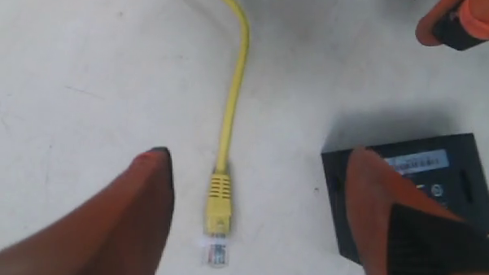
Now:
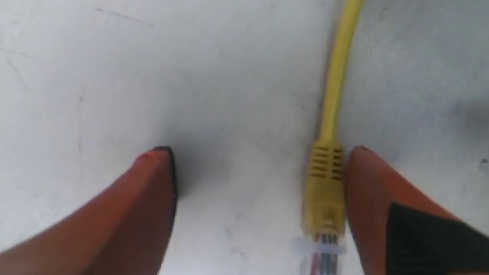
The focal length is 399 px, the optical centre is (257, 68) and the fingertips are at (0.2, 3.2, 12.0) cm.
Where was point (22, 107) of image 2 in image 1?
[8, 152]
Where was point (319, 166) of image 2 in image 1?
[214, 190]
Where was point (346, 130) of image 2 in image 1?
[230, 168]
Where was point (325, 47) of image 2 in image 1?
[217, 115]
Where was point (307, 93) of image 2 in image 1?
[205, 145]
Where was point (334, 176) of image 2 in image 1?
[224, 196]
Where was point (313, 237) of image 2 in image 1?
[210, 235]
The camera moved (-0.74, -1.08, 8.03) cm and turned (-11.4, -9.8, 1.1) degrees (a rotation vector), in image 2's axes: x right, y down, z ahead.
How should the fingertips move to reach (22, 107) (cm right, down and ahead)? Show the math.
Same point in image 1: (8, 152)
Lens distortion: small
With the camera's turn undone = (8, 152) rotated by (11.4, 9.8, -1.1) degrees = (99, 71)
Shift in x = 99 - 22 = 77 px
Pixels from centre = 99 - 257 = -158 px
Depth = (focal length × move right - pixels from centre × move ahead) / shift = (399 × (-0.74) - (-158) × 8.03) / 77 = (-295.26 - (-1268.74)) / 77 = 973.48 / 77 = 12.6 cm
Right of the camera = (x - centre x) × depth / focal length = (22 - 257) × 12.6 / 399 = -7.4 cm
Down from the camera = (y - centre y) × depth / focal length = (107 - 68) × 12.6 / 399 = 1.2 cm
Offset = (right, down, depth) - fingertips = (-7.4, 1.2, 12.6) - (0.2, 3.2, 12.0) = (-7.6, -2.0, 0.6) cm
Would the fingertips close on that exact spot? no
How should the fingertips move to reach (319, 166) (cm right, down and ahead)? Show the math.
Same point in image 1: (214, 190)
Lens distortion: small
With the camera's turn undone = (214, 190) rotated by (11.4, 9.8, -1.1) degrees = (285, 107)
Shift in y = 107 - 166 = -59 px
Pixels from centre = 107 - 68 = 39 px
Depth = (focal length × move down - pixels from centre × move ahead) / shift = (399 × (-1.08) - 39 × 8.03) / (-59) = (-430.92 - 313.17) / (-59) = -744.09 / (-59) = 12.6 cm
Right of the camera = (x - centre x) × depth / focal length = (319 - 257) × 12.6 / 399 = 2.0 cm
Down from the camera = (y - centre y) × depth / focal length = (166 - 68) × 12.6 / 399 = 3.1 cm
Offset = (right, down, depth) - fingertips = (2.0, 3.1, 12.6) - (0.2, 3.2, 12.0) = (1.8, -0.1, 0.6) cm
Would the fingertips close on that exact spot? maybe
